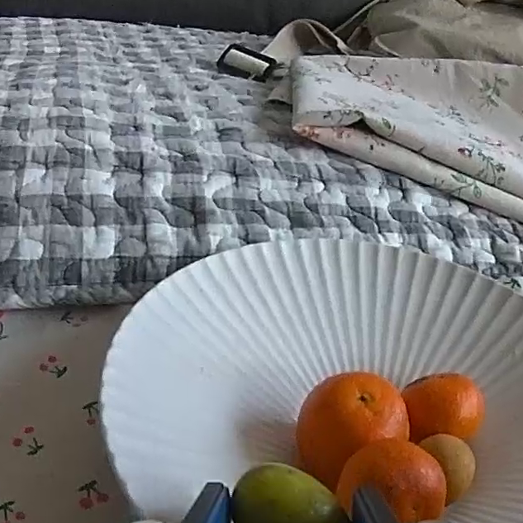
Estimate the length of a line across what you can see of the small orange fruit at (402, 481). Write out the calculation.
Real size: about 3.4 cm
Endpoints: (342, 471), (446, 489)
Size in pixels = sqrt((446 - 342)^2 + (489 - 471)^2) = 106 px
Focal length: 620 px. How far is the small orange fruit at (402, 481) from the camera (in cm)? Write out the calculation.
Distance from the camera = focal length * real size / size in pixels = 620 * 3.4 / 106 = 19.9 cm
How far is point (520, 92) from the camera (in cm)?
47.5
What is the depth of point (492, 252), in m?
0.348
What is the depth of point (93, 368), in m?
0.253
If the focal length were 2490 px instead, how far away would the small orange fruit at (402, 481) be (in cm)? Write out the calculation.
Distance from the camera = focal length * real size / size in pixels = 2490 * 3.4 / 106 = 79.9 cm
